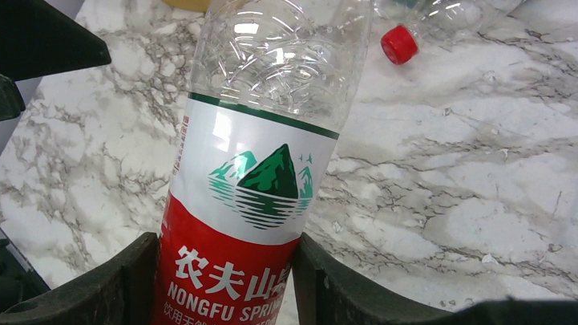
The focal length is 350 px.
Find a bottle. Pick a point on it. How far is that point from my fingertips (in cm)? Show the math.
Where the fingertips would meet: pixel (224, 238), depth ≈ 14.9 cm
Bottle: pixel (279, 58), depth ≈ 10.2 cm
Ahead = object depth - fingertip depth = 10.2 - 14.9 = -4.7 cm
Right of the fingertips ≈ 1.8 cm
Down from the fingertips ≈ -5.9 cm
Total distance = √(ahead² + right² + down²) = √((-4.7)² + 1.8² + (-5.9)²) = 7.8 cm
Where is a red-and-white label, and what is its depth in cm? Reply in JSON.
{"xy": [251, 164], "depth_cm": 10.5}
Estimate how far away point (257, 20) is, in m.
0.103
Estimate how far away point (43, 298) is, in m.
0.077
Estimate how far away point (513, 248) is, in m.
0.270
